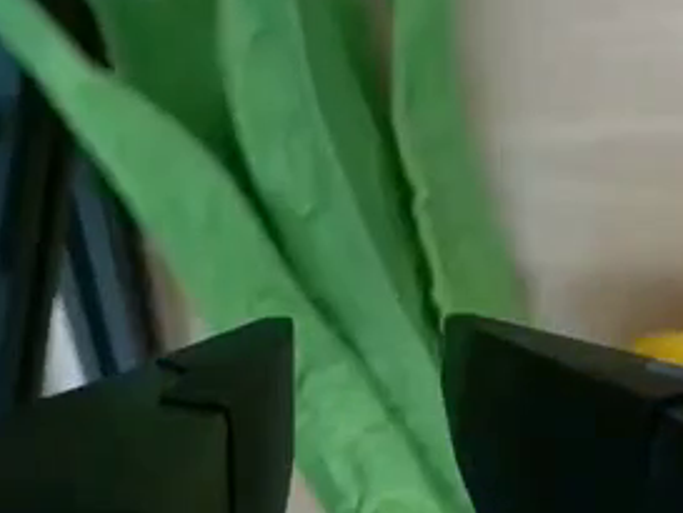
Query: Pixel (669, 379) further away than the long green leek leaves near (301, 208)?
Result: no
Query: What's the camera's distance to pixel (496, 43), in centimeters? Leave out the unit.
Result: 17.7
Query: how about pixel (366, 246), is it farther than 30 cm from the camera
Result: no
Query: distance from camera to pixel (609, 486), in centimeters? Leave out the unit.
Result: 6.9
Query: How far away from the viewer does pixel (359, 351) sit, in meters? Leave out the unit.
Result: 0.181
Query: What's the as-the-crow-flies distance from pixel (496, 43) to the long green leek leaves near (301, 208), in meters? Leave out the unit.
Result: 0.057
